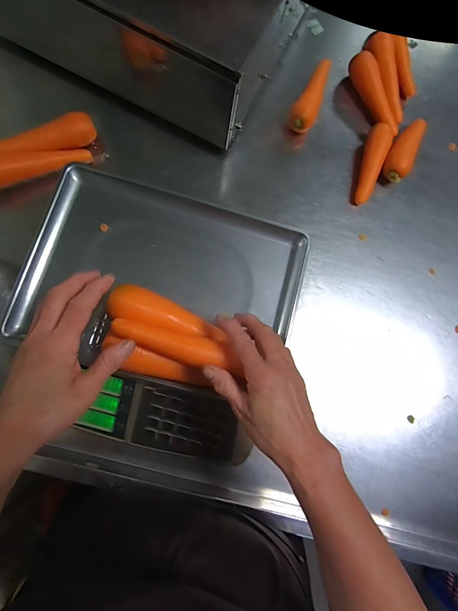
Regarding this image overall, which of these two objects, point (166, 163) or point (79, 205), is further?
point (166, 163)

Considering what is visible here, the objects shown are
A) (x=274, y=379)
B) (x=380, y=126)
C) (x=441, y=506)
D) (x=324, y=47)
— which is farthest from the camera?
(x=324, y=47)

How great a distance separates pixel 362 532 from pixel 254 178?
1.751 ft

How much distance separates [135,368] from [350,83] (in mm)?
675

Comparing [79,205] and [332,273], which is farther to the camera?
[332,273]

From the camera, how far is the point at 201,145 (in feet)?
1.947

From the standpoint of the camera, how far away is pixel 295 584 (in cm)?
33.7

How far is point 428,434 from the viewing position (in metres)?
0.505

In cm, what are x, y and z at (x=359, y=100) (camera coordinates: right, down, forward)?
(25.7, -40.3, 61.3)

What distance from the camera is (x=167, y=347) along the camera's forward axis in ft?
1.084

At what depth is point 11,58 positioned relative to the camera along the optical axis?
1.946ft

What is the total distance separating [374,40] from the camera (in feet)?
1.978

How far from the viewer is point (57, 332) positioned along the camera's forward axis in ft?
0.863

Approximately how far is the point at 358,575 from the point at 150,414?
11.03 inches

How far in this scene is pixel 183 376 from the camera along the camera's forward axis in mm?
361

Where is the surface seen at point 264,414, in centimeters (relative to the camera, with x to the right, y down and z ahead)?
(3.3, 10.1, 28.8)

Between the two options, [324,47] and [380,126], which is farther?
[324,47]

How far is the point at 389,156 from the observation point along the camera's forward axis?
0.562 metres

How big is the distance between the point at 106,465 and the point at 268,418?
298 millimetres

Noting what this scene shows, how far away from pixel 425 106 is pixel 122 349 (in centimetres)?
75.2

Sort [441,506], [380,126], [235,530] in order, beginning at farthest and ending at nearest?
[380,126]
[441,506]
[235,530]

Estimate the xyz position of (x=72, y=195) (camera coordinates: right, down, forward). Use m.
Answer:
(-0.204, -0.143, 0.408)

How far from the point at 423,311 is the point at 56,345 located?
0.558 metres
